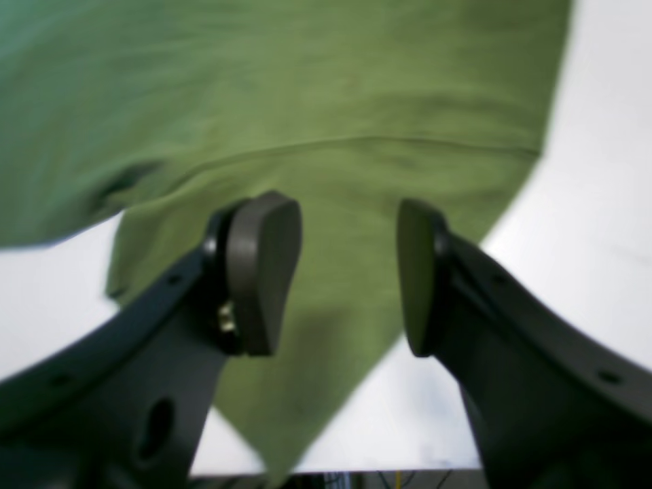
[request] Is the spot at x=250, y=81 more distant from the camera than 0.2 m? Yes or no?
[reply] Yes
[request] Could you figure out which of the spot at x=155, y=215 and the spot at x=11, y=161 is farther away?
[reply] The spot at x=11, y=161
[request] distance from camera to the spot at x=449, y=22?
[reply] About 0.245 m
